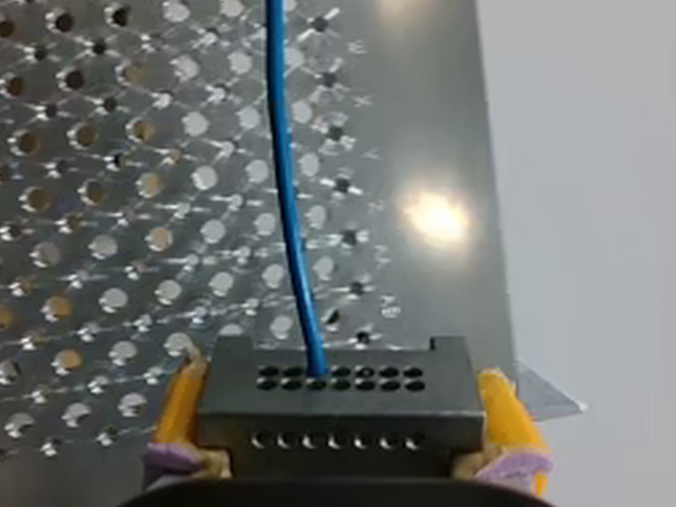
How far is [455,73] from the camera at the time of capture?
0.31 metres

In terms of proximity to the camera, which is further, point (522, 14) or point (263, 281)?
point (522, 14)

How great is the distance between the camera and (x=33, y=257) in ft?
0.94

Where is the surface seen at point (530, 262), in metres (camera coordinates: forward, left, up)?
(0.339, -0.081, -0.004)

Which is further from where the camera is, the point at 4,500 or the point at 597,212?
the point at 597,212

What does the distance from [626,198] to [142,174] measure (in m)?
0.20

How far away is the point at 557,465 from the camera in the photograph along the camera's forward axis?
0.35m

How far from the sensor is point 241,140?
11.71 inches

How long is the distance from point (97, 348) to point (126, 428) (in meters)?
0.03

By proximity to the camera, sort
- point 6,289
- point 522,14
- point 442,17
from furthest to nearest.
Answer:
point 522,14 → point 442,17 → point 6,289

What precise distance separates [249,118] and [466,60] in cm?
8.6

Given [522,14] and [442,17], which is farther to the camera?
[522,14]

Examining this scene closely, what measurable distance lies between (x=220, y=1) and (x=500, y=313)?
0.525 ft

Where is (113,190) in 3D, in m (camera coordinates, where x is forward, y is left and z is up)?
(0.291, 0.081, 0.023)

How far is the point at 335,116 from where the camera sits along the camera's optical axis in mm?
303

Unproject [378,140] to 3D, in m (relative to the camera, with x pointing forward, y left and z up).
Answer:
(0.307, -0.015, 0.043)

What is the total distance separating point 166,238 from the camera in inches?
11.64

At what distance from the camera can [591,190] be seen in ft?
1.12

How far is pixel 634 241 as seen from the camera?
34.7cm

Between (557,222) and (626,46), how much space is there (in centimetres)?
7.9

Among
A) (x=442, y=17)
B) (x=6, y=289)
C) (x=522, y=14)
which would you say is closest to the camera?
(x=6, y=289)

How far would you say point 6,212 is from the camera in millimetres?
285

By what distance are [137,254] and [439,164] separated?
119 mm
